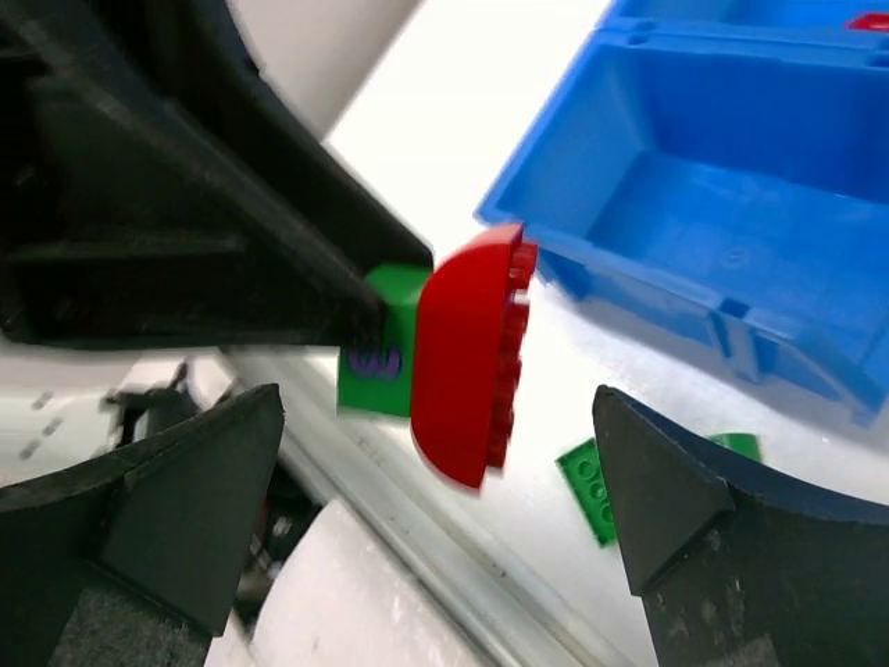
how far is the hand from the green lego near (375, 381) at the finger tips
Around 0.024 meters.

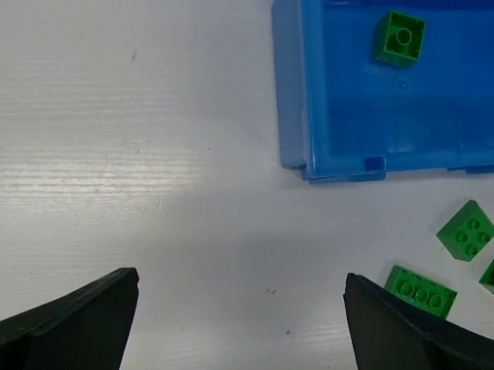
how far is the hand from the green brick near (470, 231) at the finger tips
Around 0.269 meters.

